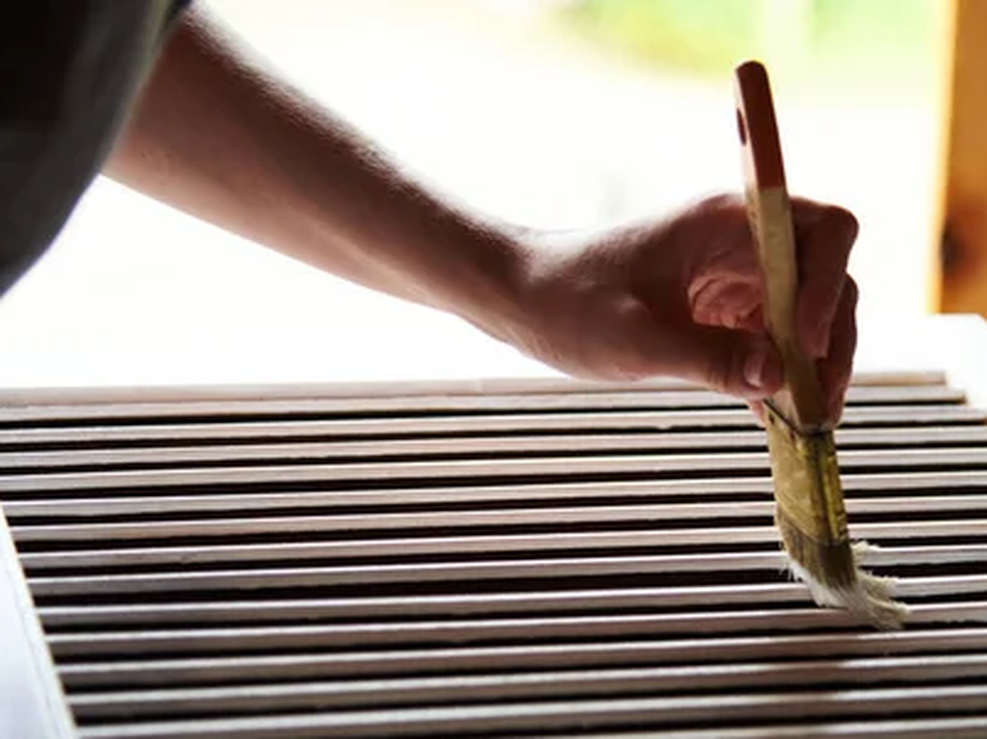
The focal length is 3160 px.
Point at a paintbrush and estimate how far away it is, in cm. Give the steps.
Location: (799, 390)
Edges: (740, 67), (838, 605)
Apparent size = √((838 − 740)² + (605 − 67)²) = 547 px
True size ≈ 19.6 cm
Distance from the camera = focal length × true size ÷ apparent size = 3160 × 19.6 ÷ 547 = 113.2 cm
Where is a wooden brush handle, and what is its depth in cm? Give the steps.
Location: (775, 248)
Edges: (745, 62), (804, 429)
Apparent size = √((804 − 745)² + (429 − 62)²) = 372 px
True size ≈ 13.0 cm
Distance from the camera = focal length × true size ÷ apparent size = 3160 × 13.0 ÷ 372 = 110.4 cm
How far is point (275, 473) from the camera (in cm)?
121.9
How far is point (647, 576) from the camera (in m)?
1.161
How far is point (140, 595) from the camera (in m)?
1.121
